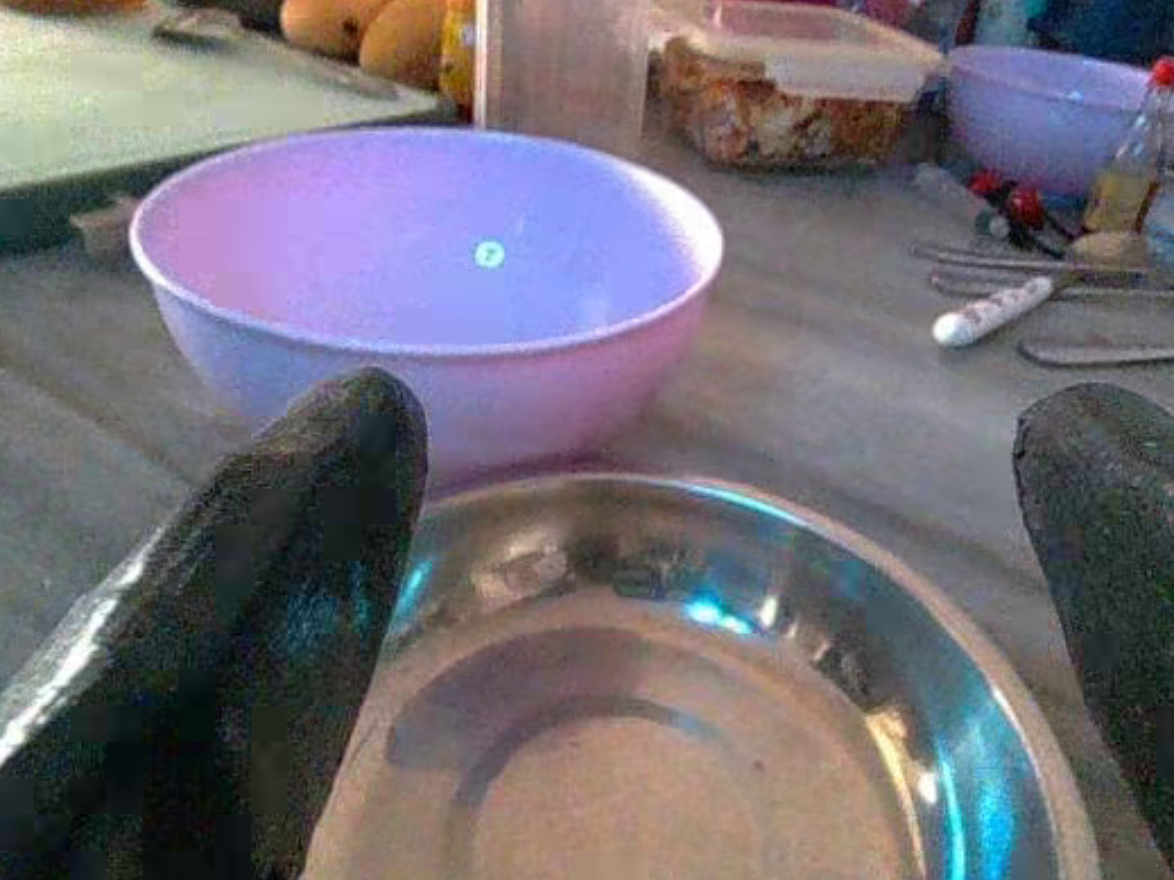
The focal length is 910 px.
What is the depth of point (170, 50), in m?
0.49
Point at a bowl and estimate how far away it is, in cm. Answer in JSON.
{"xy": [521, 277], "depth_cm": 27.7}
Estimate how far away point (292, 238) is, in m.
0.26
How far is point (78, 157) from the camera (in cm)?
33.7
